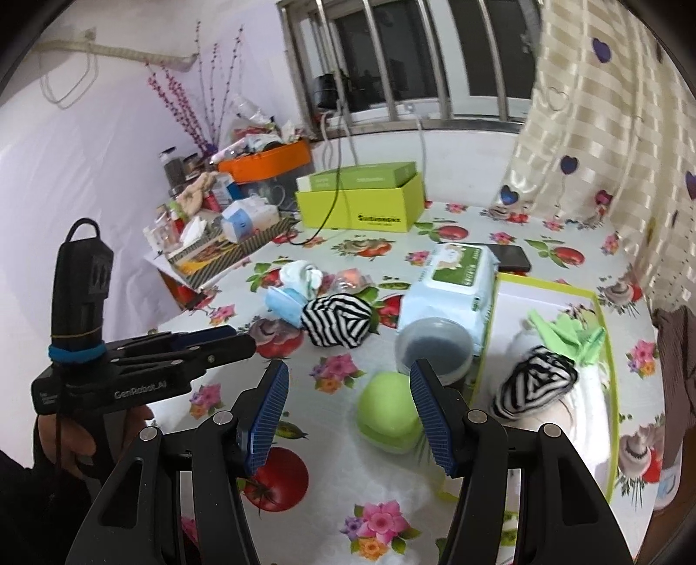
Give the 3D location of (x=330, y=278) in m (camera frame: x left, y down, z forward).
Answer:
(0.028, -0.029, 0.442)

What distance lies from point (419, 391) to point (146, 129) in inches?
52.84

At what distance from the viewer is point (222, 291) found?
1.597 feet

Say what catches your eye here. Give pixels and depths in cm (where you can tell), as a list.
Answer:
- green-edged white box (606, 343)
- phone (511, 257): 37.8 cm
- cluttered tray (218, 244): 70.9 cm
- clear tub (435, 350)
- green lidded pot (387, 413): 17.7 cm
- lime carton (361, 207): 53.9 cm

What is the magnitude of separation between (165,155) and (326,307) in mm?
1068

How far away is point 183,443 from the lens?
64 millimetres

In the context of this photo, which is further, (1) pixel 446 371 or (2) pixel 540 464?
(1) pixel 446 371

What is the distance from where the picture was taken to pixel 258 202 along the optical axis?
0.689 meters

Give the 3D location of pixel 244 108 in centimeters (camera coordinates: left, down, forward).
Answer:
(31.0, -56.8, 62.1)

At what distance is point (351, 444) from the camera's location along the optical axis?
0.217 m

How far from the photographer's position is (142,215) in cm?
87.6

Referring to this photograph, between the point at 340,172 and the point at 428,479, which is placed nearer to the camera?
the point at 428,479

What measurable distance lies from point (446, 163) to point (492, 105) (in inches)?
8.09

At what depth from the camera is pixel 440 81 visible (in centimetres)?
43.5

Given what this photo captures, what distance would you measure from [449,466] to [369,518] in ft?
0.520

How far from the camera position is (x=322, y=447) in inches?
8.61

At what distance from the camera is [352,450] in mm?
212

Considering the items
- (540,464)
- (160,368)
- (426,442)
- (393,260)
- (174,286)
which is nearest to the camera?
(540,464)
